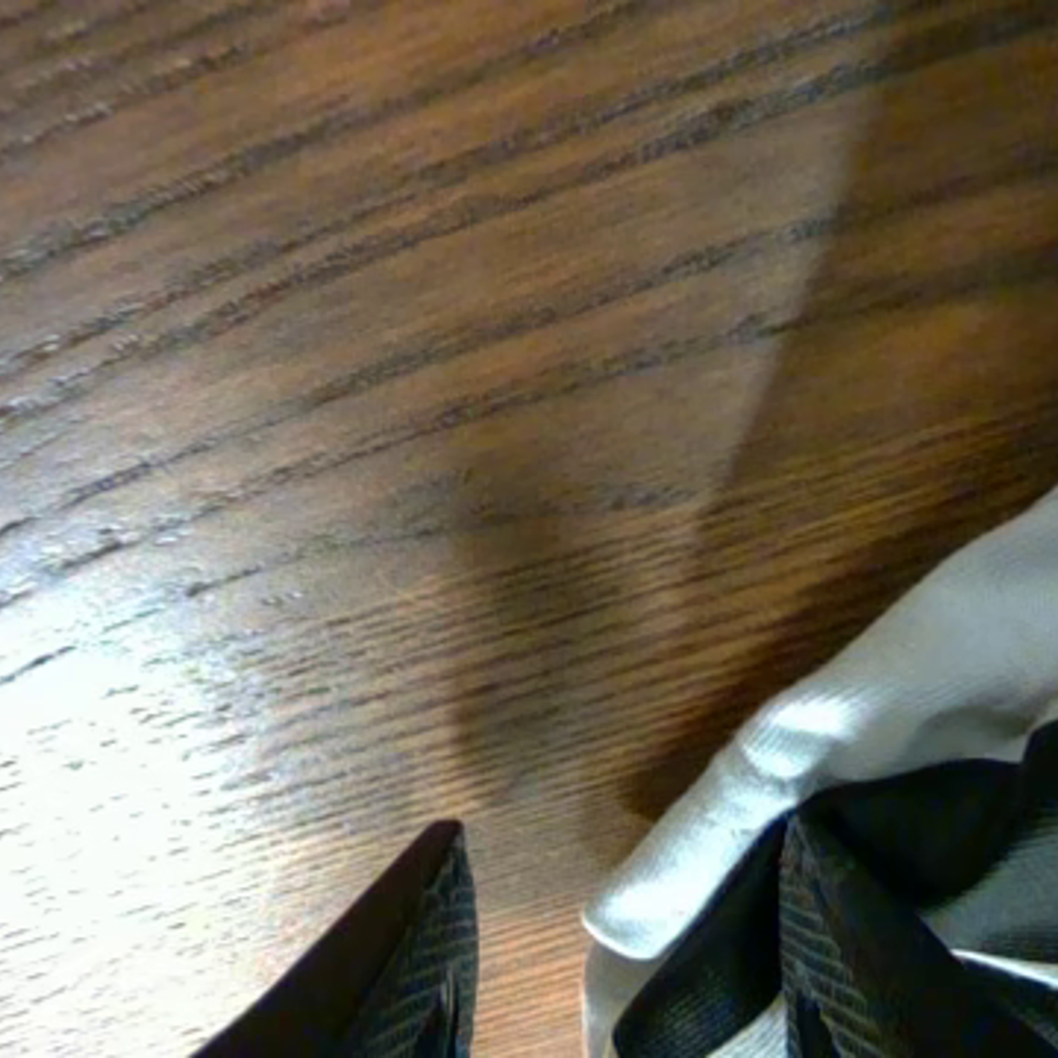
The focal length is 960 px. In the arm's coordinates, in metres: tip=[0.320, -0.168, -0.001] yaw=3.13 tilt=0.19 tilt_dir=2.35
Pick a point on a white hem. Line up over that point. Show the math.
White hem: at (692, 865)
Spot straight below the gripper: (620, 825)
Gap right in the image ~ 0.006 m
Gap up in the image ~ -0.002 m
Image right, in the arm's axes = (cos(yaw), sin(yaw)) = (cos(3.13), sin(3.13)) = (-1.000, 0.012)
Image up, in the arm's axes = (-sin(yaw), cos(yaw)) = (-0.012, -1.000)
Move = gap right * image right + gap up * image up = 0.006 * (-1.000, 0.012) + (-0.002) * (-0.012, -1.000) = (-0.006, 0.002) m
Goal = tip + move = (0.320, -0.168) + (-0.006, 0.002) = (0.314, -0.166) m
Distance to move = sqrt((-0.006)**2 + 0.002**2) = 0.006 m
Lined up already (within 0.02 m)? 0.006 < 0.02, so yes
